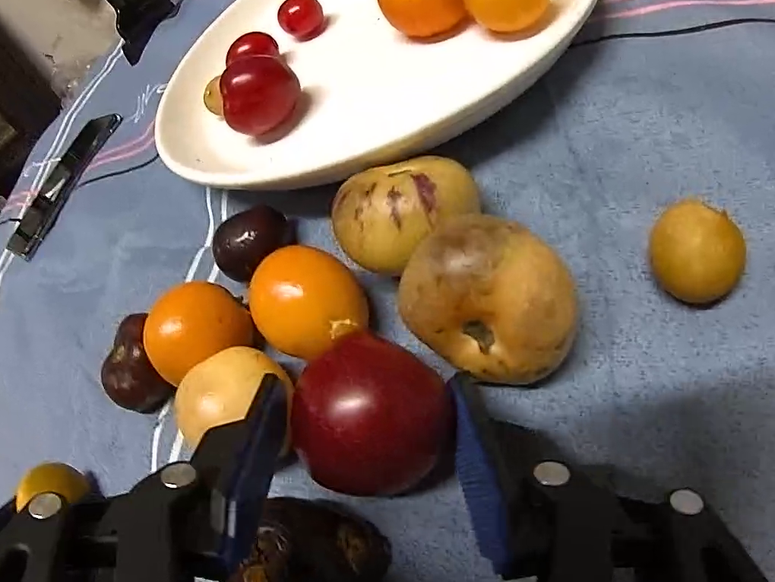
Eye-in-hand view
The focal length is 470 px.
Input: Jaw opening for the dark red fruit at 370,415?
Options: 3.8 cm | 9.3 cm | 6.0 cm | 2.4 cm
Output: 3.8 cm
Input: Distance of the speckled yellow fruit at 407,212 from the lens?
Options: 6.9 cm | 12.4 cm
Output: 12.4 cm
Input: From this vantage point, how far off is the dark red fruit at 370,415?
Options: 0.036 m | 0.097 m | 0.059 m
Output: 0.097 m
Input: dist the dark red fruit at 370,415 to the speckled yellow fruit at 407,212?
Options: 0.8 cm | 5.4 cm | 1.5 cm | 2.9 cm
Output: 5.4 cm
